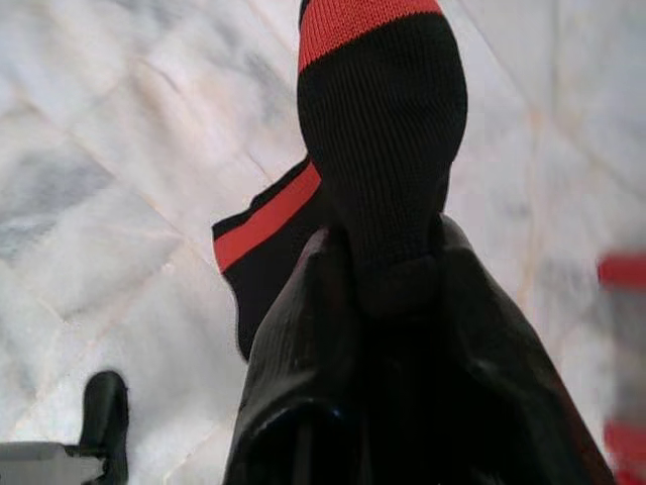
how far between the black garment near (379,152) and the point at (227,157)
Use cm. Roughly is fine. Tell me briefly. Best guess: 71 centimeters.
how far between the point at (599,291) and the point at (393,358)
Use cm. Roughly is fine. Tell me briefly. Best guess: 89 centimeters.
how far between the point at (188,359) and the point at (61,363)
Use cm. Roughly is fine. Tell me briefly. Best guess: 21 centimeters.
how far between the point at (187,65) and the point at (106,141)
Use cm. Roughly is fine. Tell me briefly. Best guess: 21 centimeters.
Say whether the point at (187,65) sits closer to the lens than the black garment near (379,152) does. no
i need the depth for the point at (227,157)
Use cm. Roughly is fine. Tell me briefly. It's about 74 centimeters away.
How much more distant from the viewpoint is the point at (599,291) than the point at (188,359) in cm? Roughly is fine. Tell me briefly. 11 centimeters behind.
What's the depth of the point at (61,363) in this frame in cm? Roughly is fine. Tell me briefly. Estimated at 66 centimeters.
